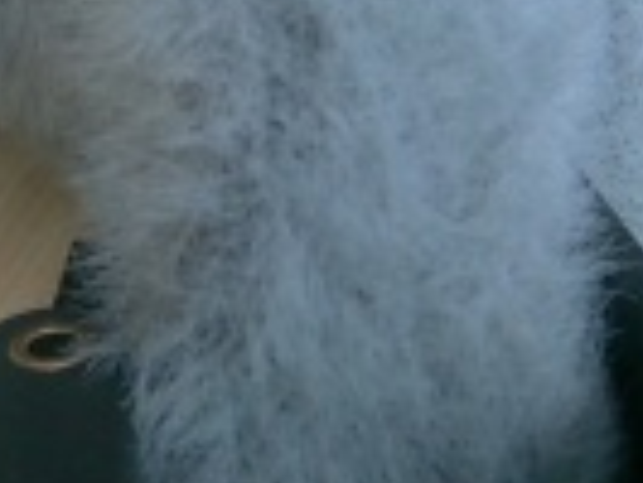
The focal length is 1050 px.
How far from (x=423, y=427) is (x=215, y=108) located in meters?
0.028

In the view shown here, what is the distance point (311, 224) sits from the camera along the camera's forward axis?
0.250 ft

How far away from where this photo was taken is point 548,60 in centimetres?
8.3

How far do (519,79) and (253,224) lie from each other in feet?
0.077

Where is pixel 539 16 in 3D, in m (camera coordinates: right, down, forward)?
(0.017, -0.017, 0.082)

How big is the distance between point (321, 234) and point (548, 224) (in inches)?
0.73

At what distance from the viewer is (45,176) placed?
132 mm

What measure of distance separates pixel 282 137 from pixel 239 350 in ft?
0.051

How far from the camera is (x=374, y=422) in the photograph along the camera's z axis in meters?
0.077

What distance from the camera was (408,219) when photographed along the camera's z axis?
78 mm

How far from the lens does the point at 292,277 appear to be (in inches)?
2.99

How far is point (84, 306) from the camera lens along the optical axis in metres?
0.085

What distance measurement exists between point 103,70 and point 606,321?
44mm

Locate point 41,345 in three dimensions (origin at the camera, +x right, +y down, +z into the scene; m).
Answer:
(-0.022, 0.008, 0.082)

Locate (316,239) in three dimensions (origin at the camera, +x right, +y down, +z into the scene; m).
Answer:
(0.000, 0.000, 0.076)

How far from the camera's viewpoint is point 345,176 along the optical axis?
0.250 ft

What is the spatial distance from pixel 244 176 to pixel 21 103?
40mm

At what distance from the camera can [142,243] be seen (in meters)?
0.078
